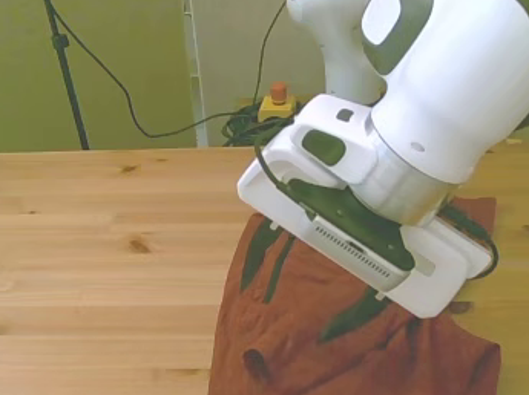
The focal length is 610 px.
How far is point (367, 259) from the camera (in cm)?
49.3
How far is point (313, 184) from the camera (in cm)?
48.0
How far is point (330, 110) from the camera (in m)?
0.471
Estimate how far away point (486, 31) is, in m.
0.365
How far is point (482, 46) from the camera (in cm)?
36.7
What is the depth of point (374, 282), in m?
0.502
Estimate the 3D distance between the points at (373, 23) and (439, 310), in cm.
23.4
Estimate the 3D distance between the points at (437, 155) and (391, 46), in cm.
8.6
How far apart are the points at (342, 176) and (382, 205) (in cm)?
3.6
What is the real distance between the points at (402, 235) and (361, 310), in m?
0.093
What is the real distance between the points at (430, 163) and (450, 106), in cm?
4.3
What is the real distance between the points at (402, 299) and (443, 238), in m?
0.068
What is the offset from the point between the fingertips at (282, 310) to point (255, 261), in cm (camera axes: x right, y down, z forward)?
-2.6, -5.0, -3.2
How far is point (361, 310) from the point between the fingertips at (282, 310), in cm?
8.1
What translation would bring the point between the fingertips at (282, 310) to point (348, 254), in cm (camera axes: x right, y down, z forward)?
5.2, -6.0, -7.7
